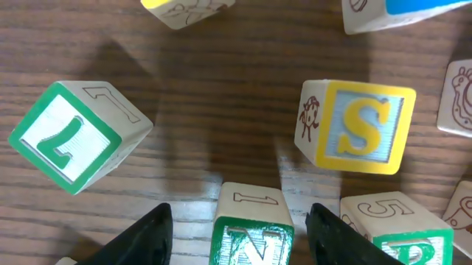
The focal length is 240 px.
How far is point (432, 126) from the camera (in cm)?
10.9
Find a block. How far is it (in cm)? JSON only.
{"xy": [82, 128], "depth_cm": 8.0}
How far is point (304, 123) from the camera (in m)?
0.10
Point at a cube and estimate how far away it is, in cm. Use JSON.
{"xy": [253, 229], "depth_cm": 8.6}
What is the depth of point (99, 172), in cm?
8.8
